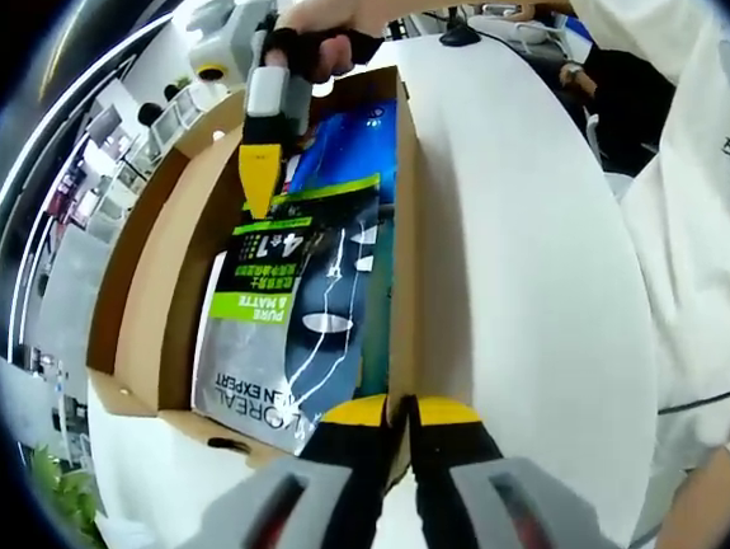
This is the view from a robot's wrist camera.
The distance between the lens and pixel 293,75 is 5.6 inches.
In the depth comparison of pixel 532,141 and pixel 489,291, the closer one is pixel 489,291.
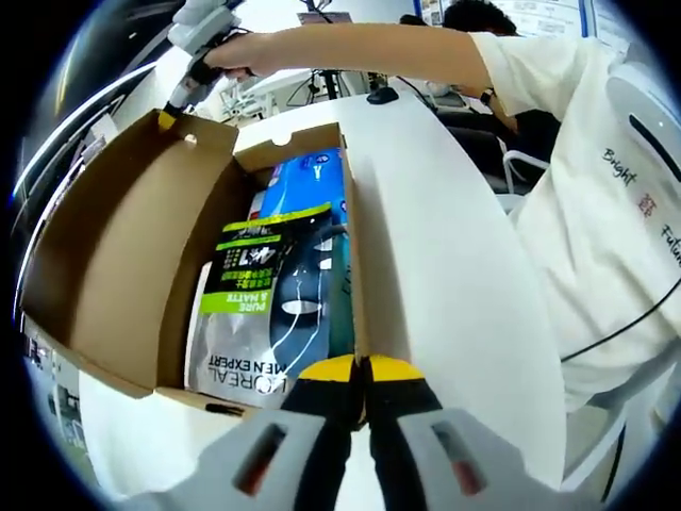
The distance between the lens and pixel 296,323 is 5.3 inches.
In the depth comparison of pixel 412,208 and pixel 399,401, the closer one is pixel 399,401.
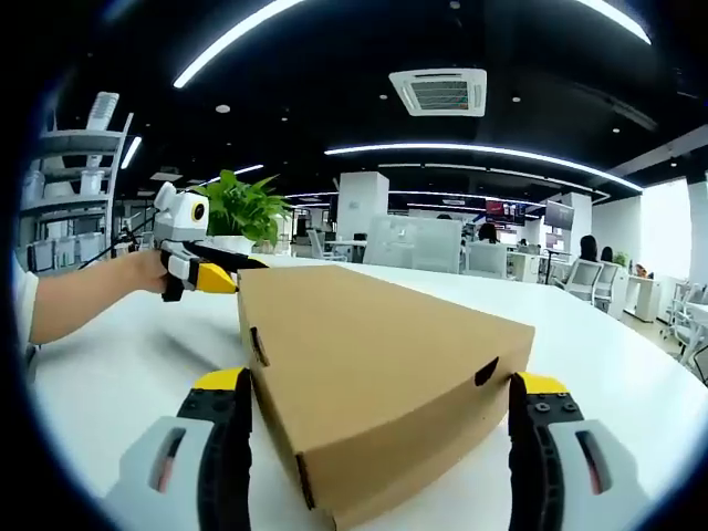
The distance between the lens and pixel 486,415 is 3.9 inches.
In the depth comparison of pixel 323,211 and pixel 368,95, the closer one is pixel 368,95.
